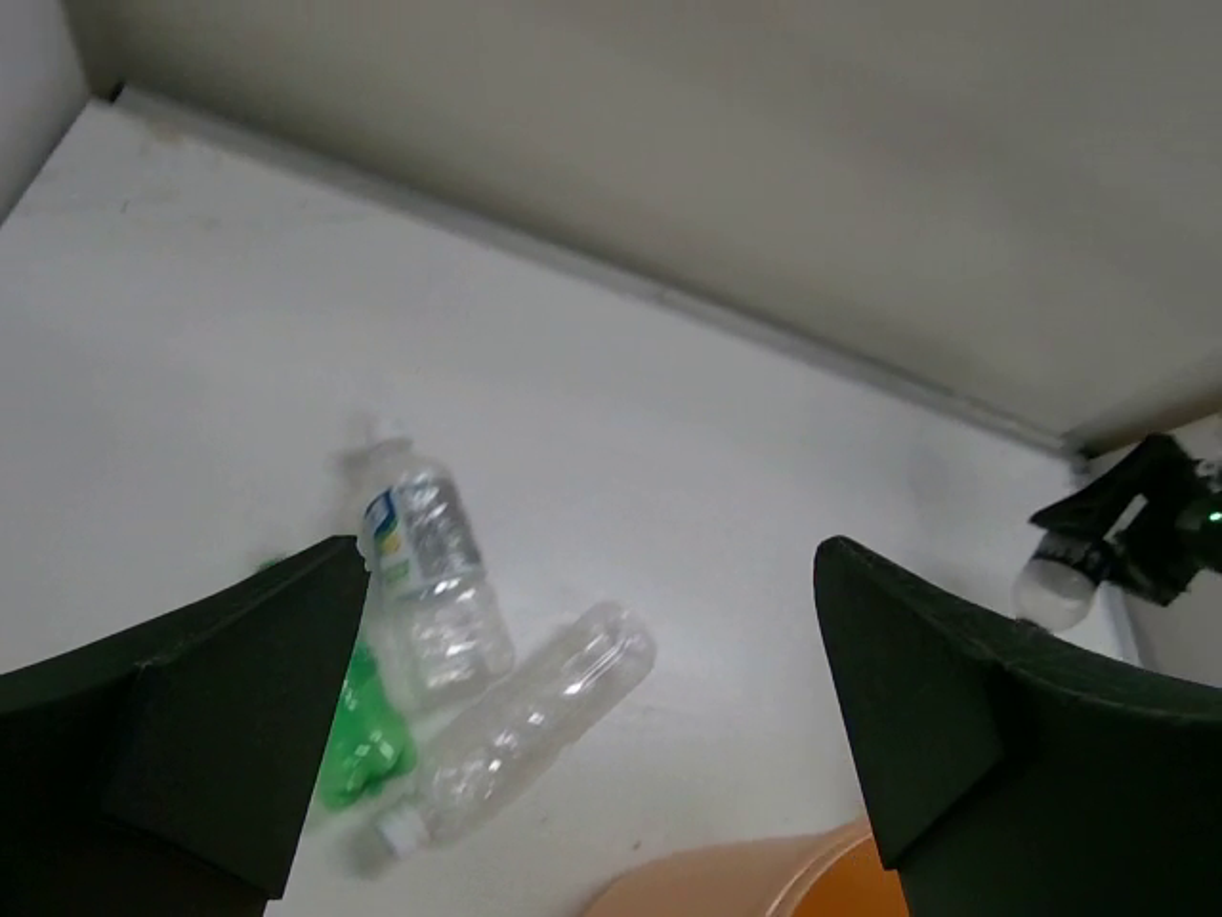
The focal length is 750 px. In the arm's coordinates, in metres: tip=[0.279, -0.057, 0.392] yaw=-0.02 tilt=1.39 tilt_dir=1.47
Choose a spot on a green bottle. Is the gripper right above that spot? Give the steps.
Green bottle: pixel (371, 749)
Going straight down, the gripper lands at: (372, 755)
Gap right in the image: about -0.001 m
Gap up in the image: about 0.004 m
Image right, in the arm's axes = (cos(yaw), sin(yaw)) = (cos(-0.02), sin(-0.02)) = (1.000, -0.020)
Image up, in the arm's axes = (-sin(yaw), cos(yaw)) = (0.020, 1.000)
Move = gap right * image right + gap up * image up = -0.001 * (1.000, -0.020) + 0.004 * (0.020, 1.000) = (-0.001, 0.004) m
Goal = tip + move = (0.279, -0.057) + (-0.001, 0.004) = (0.278, -0.053) m
Length of the move = sqrt((-0.001)^2 + 0.004^2) = 0.004 m
Lined up (within 0.02 m)? 0.004 < 0.02, so yes
